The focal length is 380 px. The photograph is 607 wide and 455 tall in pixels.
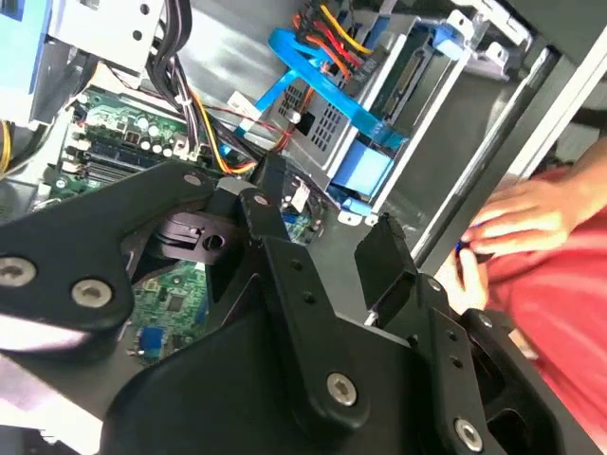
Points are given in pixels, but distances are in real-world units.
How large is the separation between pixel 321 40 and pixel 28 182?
26.5cm

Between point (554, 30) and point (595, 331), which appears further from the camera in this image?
point (595, 331)

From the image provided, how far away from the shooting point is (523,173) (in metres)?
0.517

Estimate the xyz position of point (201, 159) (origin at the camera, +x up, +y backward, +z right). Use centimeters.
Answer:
(5.5, -31.2, -8.3)

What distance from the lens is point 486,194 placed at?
0.810ft

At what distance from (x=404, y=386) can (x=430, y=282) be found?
0.167ft

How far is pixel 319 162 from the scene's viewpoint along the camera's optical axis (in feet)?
0.809

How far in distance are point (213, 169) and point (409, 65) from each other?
0.176m

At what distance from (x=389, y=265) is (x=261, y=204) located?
51 millimetres

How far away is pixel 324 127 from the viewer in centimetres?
25.1

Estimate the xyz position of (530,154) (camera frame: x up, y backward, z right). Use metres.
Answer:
(0.097, -0.503, 0.309)

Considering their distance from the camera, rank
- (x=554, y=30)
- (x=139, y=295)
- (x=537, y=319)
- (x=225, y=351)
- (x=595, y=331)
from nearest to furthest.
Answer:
(x=225, y=351) → (x=554, y=30) → (x=139, y=295) → (x=595, y=331) → (x=537, y=319)

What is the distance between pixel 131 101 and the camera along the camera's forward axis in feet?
0.962

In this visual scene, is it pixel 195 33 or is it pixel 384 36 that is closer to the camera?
pixel 384 36

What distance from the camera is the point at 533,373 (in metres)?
0.096

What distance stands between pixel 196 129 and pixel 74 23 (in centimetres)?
12.6

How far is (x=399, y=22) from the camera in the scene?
0.692 feet

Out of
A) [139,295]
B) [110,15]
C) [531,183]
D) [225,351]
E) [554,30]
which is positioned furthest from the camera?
[531,183]

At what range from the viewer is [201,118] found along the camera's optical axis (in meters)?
0.260

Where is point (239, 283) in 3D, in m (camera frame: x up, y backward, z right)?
(-0.015, -0.097, -0.016)

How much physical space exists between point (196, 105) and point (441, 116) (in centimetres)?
18.4

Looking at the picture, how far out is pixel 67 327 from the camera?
5.5 cm

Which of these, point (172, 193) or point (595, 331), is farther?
point (595, 331)
